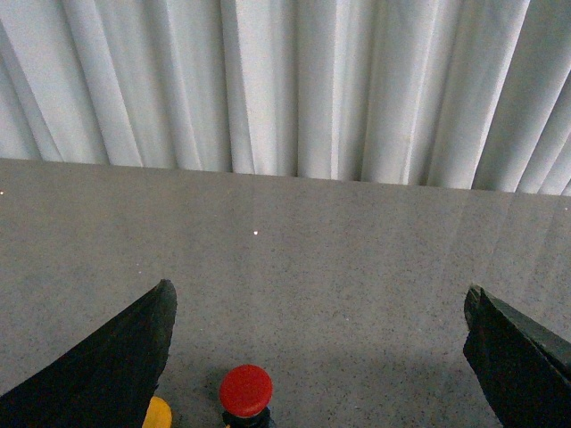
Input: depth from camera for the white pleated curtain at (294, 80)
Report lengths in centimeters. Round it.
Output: I'd estimate 63cm.
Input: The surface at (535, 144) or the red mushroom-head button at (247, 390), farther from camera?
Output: It would be the surface at (535, 144).
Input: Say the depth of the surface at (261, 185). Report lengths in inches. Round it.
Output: I'd estimate 28in.
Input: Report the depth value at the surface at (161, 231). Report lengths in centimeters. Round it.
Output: 56cm from the camera.
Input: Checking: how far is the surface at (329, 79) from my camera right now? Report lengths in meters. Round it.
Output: Estimated at 0.60m.
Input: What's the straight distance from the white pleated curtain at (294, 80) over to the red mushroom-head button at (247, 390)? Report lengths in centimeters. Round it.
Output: ~53cm
